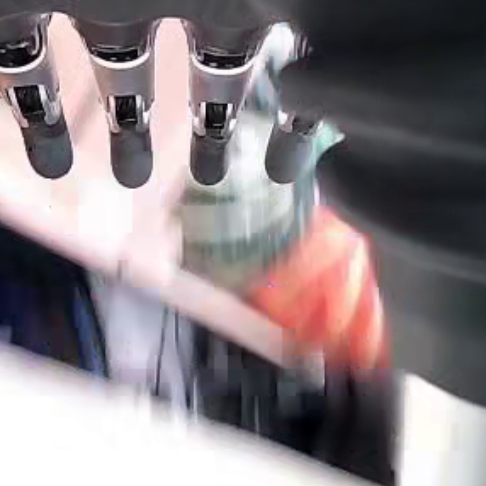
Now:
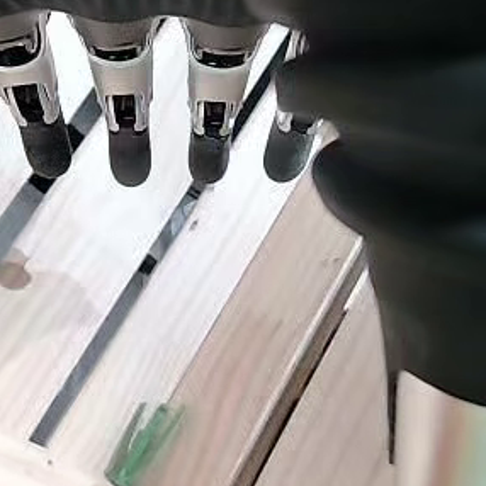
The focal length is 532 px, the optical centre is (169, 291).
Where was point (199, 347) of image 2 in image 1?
out of view
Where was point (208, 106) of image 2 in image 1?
on the gripper
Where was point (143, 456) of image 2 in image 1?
hidden
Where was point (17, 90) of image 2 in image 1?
on the gripper
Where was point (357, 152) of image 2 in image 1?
on the gripper
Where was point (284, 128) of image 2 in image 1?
on the gripper
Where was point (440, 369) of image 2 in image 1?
on the gripper
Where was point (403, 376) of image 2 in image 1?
on the gripper
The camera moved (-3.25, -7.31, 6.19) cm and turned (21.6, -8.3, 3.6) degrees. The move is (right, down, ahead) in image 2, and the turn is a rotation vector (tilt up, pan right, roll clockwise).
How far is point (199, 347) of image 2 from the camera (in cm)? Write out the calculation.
In image 1: out of view, so can't triangulate
Depth: about 30.5 cm
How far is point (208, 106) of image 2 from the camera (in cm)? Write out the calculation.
In image 1: it moves with the camera, so can't triangulate
Depth: about 15.6 cm
